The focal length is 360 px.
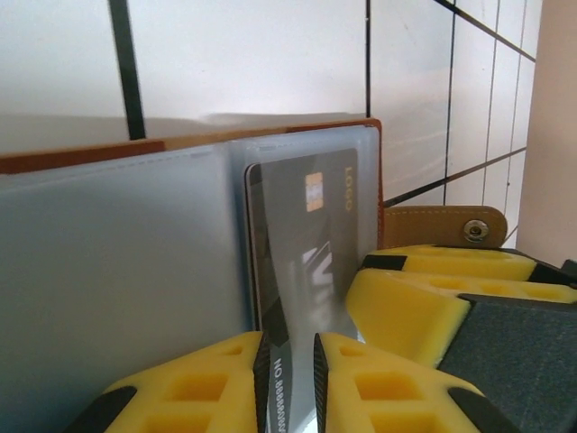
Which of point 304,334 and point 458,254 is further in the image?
point 458,254

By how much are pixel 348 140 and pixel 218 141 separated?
0.049 m

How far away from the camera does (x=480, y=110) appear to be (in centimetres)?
26.7

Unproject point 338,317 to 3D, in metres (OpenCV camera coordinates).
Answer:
(0.018, 0.034, 0.125)

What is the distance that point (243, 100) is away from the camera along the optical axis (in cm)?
9.7

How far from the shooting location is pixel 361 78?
13.9 centimetres

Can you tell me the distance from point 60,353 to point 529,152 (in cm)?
55.2

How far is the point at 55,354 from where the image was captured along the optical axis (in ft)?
0.207

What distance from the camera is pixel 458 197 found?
25.2 cm

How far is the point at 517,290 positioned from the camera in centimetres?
10.2

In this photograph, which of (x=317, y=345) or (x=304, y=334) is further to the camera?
(x=304, y=334)

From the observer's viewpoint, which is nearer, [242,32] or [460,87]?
[242,32]

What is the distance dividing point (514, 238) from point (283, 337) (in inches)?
18.17

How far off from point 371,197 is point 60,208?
4.05 inches

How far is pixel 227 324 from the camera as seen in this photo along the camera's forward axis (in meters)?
0.091

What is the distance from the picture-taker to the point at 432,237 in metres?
0.160

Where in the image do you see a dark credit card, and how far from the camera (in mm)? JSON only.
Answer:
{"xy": [306, 244], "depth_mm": 106}

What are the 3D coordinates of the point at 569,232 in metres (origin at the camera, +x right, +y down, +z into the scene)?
(0.374, 0.018, 0.467)
